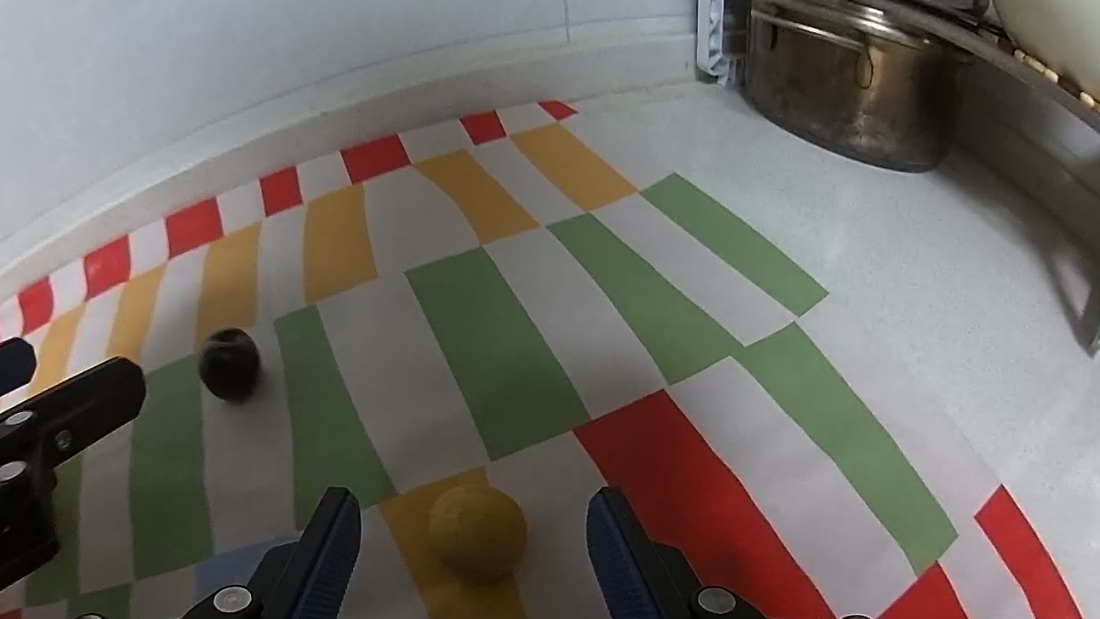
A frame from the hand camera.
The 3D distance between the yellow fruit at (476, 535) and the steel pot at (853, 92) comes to 36 cm.
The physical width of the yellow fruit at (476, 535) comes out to 3 cm.
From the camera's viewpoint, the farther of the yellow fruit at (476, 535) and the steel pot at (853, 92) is the steel pot.
